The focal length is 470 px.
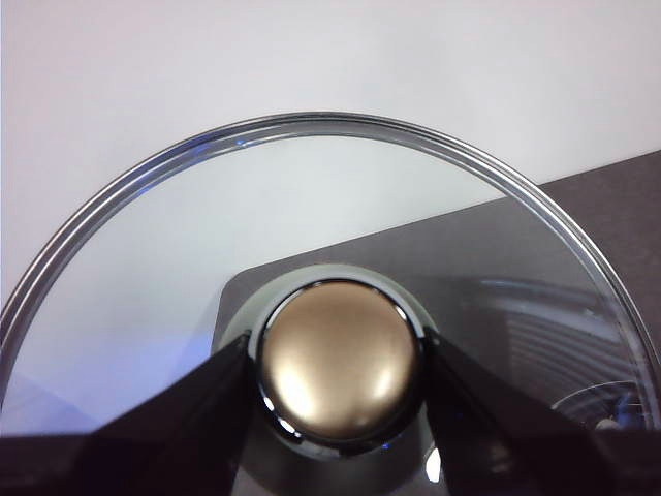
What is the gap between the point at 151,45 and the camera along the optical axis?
0.62 metres

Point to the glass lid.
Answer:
(310, 196)

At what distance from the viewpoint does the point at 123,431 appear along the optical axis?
0.258ft

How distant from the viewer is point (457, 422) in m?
0.10

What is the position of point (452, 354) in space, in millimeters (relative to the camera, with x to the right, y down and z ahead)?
(27, 25, 110)

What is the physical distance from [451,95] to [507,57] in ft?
0.29

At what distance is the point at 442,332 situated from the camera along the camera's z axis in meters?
0.27

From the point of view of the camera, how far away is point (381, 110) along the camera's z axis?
698 mm

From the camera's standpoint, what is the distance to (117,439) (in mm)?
65

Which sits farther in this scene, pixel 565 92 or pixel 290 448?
pixel 565 92

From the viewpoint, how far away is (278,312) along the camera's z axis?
0.374 ft

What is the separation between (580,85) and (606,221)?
200 mm

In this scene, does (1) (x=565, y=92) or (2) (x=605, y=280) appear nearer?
(2) (x=605, y=280)

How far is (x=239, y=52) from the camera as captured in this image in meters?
0.64

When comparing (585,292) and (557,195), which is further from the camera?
(557,195)

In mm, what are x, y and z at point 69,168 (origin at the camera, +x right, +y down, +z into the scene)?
(-356, -106, 626)

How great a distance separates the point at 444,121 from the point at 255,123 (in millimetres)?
589

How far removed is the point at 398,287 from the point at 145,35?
2.084 feet
